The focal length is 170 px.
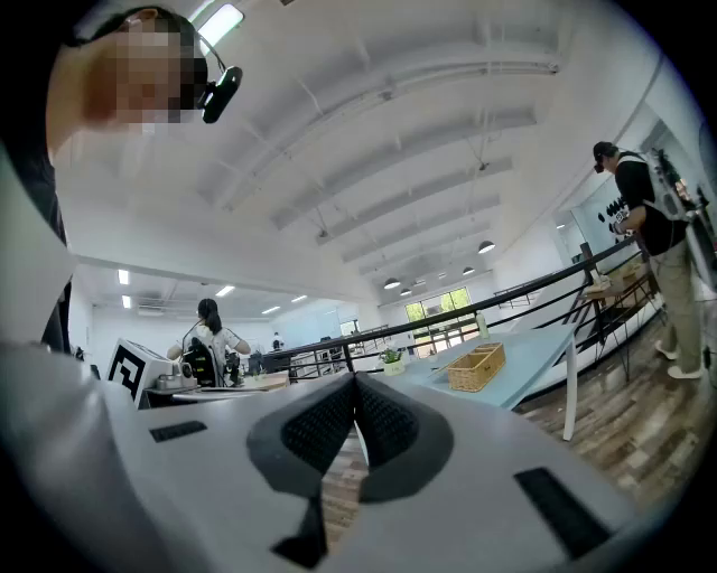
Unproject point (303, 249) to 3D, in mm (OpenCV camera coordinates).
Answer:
(-1362, -959, 3947)

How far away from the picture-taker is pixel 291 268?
348.3 centimetres

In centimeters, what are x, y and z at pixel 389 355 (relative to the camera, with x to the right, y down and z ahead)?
(17.9, 39.6, 95.2)

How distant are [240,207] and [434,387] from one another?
355.5cm

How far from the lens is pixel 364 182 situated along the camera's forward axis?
3.107 metres

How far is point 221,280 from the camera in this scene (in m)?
2.019

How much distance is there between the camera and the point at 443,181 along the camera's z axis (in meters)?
3.396

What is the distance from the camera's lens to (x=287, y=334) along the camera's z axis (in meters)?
5.211

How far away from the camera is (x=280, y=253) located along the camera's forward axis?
3260mm

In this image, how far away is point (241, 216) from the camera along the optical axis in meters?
2.524

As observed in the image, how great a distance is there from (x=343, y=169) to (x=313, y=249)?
7.340 ft

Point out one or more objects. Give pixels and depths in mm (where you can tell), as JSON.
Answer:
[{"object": "plant", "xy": [391, 359], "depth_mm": 950}, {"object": "box", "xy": [476, 366], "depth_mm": 485}, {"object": "counter", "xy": [527, 359]}]

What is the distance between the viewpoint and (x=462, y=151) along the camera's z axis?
2.549 m

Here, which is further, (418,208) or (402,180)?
(418,208)

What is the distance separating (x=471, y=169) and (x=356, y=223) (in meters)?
3.129

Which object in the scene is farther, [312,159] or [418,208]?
[418,208]

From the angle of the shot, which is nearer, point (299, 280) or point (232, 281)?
point (232, 281)

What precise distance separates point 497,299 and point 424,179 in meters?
3.272
